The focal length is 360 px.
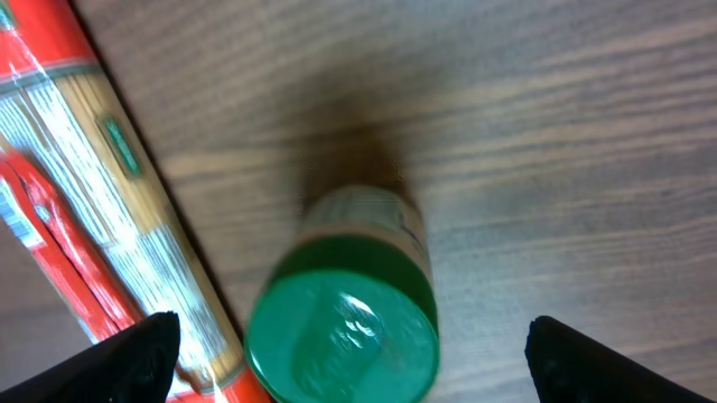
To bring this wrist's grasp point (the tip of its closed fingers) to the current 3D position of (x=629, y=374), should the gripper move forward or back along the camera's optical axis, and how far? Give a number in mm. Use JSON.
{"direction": "back", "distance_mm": 32}

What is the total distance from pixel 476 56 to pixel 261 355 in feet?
0.488

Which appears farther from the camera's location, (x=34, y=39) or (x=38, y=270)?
(x=38, y=270)

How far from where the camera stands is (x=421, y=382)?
0.396 feet

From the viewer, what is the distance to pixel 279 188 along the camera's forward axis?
0.192 metres

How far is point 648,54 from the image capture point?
0.495 ft

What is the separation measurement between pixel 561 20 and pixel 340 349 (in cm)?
15.7

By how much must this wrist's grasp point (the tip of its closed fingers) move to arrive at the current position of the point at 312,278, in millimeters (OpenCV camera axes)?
(-13, -11, 17)

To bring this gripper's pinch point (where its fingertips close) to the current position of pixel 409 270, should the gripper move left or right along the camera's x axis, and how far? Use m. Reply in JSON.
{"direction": "right", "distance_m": 0.018}

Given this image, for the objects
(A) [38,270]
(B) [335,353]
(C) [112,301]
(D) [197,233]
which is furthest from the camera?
(A) [38,270]

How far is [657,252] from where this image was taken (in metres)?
0.180

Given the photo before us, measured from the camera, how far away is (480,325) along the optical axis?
0.680 feet

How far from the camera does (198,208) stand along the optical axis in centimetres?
20.2

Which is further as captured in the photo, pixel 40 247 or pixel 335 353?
pixel 40 247

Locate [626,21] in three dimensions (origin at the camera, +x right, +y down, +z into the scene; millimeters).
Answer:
(112, -73, 148)

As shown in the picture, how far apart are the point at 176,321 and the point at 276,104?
0.113 m

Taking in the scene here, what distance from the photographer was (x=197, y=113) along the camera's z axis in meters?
0.183

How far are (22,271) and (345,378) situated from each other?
238 millimetres

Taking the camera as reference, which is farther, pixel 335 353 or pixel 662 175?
pixel 662 175

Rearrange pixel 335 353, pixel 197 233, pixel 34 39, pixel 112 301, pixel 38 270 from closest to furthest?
pixel 335 353 → pixel 34 39 → pixel 112 301 → pixel 197 233 → pixel 38 270

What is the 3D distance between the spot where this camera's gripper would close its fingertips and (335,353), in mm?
31

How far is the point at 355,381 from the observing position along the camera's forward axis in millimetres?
124

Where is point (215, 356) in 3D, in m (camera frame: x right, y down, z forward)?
(-0.080, 0.090, 0.208)

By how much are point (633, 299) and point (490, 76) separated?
142 millimetres

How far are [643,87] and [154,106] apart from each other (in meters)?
0.229

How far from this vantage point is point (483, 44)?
0.157 metres

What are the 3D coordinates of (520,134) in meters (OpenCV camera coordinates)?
(0.077, -0.030, 0.168)
